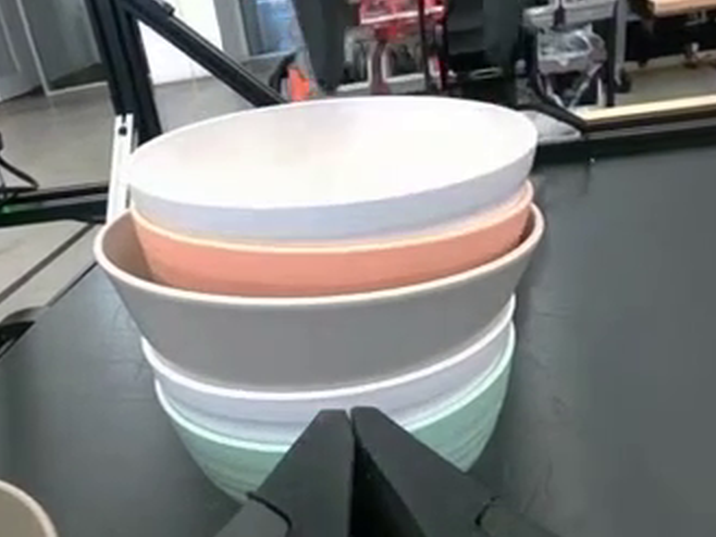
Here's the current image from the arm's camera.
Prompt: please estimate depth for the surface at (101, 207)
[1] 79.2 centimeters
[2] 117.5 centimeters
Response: [1] 79.2 centimeters

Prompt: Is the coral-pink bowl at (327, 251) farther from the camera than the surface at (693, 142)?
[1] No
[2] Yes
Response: [1] No

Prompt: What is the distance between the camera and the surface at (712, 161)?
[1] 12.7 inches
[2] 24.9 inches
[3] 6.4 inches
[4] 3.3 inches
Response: [2] 24.9 inches

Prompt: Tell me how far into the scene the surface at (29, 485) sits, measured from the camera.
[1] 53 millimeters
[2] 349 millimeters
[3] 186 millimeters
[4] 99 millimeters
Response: [2] 349 millimeters

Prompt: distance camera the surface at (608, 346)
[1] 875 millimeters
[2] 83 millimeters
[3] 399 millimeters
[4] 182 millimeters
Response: [3] 399 millimeters

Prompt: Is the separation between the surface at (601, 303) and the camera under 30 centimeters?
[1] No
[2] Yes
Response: [1] No

